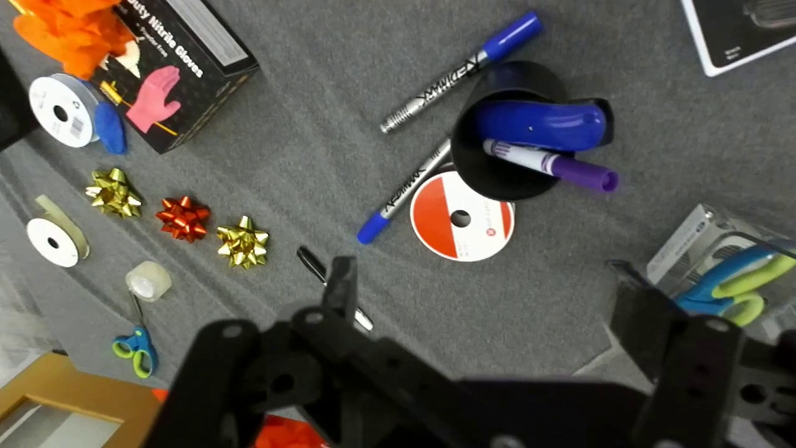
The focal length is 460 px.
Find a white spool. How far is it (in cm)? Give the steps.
Location: (62, 98)
Edge pixels: (63, 73), (63, 143)
Apparent size = 143 − 73 = 70 px
Physical size ≈ 8.3 cm
Depth = focal length × physical size ÷ apparent size = 460 × 8.3 ÷ 70 = 54.5 cm
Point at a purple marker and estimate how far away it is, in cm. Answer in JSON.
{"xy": [592, 176], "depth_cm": 26.4}
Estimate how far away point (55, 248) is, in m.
0.653
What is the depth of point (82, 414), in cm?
182.1
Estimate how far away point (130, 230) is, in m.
0.619
